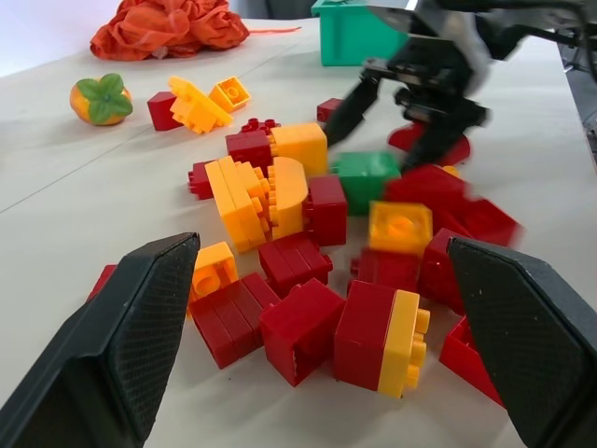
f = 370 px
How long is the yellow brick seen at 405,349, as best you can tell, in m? 0.042 m.
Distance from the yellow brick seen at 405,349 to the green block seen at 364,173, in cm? Around 12.7 cm, point to point.
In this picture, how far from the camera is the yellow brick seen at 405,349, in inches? Close to 5.3 in.
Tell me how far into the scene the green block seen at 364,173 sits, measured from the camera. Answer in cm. That's 23.5 cm.
